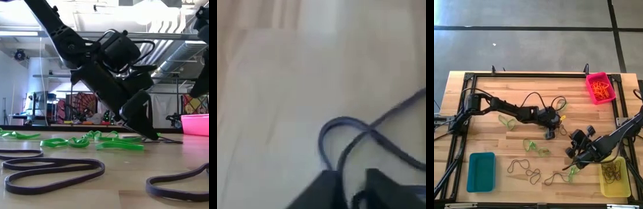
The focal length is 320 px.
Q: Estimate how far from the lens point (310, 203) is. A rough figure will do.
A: Approximately 8cm
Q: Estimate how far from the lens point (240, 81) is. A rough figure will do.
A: Approximately 13cm
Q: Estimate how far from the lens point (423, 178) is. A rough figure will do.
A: Approximately 11cm
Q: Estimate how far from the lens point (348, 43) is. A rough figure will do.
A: Approximately 14cm
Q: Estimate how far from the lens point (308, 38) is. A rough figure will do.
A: Approximately 14cm
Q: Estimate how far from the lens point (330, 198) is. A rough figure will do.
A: Approximately 8cm
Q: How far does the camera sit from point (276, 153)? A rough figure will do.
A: Approximately 11cm
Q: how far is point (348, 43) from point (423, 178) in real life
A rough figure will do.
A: Approximately 6cm
